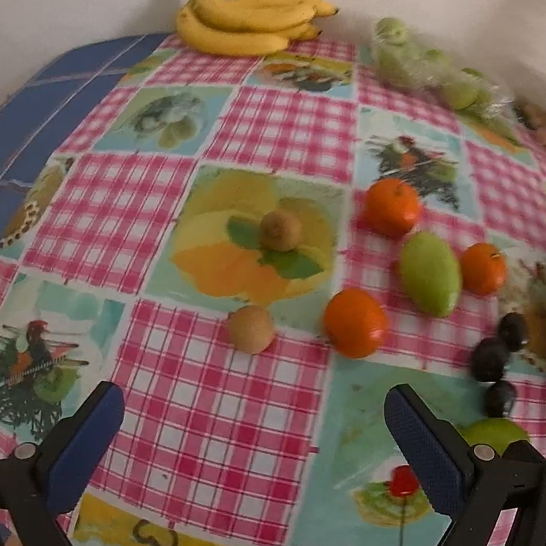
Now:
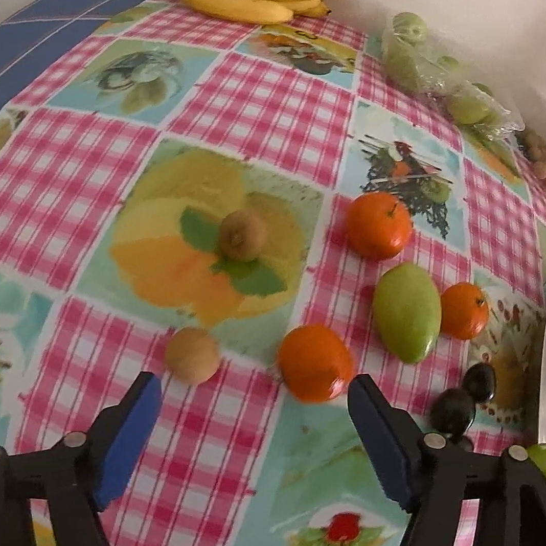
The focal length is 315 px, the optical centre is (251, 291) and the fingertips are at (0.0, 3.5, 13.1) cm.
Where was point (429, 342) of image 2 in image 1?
[452, 293]
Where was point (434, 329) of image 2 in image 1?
[454, 282]
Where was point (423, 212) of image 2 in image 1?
[434, 193]
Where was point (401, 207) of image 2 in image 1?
[409, 188]
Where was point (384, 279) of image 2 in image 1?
[403, 247]
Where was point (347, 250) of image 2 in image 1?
[371, 233]
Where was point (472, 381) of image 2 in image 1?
[504, 329]
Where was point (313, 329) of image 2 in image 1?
[350, 298]
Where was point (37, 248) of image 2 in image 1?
[105, 265]
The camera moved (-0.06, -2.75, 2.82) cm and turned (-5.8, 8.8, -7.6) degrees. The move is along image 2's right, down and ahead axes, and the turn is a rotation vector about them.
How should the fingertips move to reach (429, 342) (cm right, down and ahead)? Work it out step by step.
Match in image 1: (452, 293)
Lens distortion: significant, but it mostly cancels in the depth
Corrected for the turn = (452, 293) rotated by (5.8, -8.8, 7.6) degrees = (390, 284)
Disparity in y = 284 − 342 = -58 px
Pixels from centre = 284 − 291 = -7 px
Depth = (focal length × move down − pixels from centre × move ahead) ÷ disparity = (315 × (-2.75) − (-7) × 2.82) ÷ (-58) = (-866.25 − (-19.74)) ÷ (-58) = -846.51 ÷ (-58) = 14.6 cm
Right of the camera ≈ 9.4 cm
Down from the camera ≈ 2.7 cm
From the fingertips = (right, down, depth) − fingertips = (9.4, 2.7, 14.6) − (0.0, 3.5, 13.1) = (9.4, -0.8, 1.5) cm
If I closed now, would that point be between the fingertips? no
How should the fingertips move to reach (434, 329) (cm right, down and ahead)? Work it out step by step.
Match in image 1: (454, 282)
Lens distortion: significant, but it mostly cancels in the depth
Corrected for the turn = (454, 282) rotated by (5.8, -8.8, 7.6) degrees = (393, 274)
Disparity in y = 274 − 329 = -55 px
Pixels from centre = 274 − 291 = -17 px
Depth = (focal length × move down − pixels from centre × move ahead) ÷ disparity = (315 × (-2.75) − (-17) × 2.82) ÷ (-55) = (-866.25 − (-47.94)) ÷ (-55) = -818.31 ÷ (-55) = 14.9 cm
Right of the camera ≈ 9.9 cm
Down from the camera ≈ 2.0 cm
From the fingertips = (right, down, depth) − fingertips = (9.9, 2.0, 14.9) − (0.0, 3.5, 13.1) = (9.9, -1.5, 1.8) cm
If I closed now, would that point be between the fingertips? no
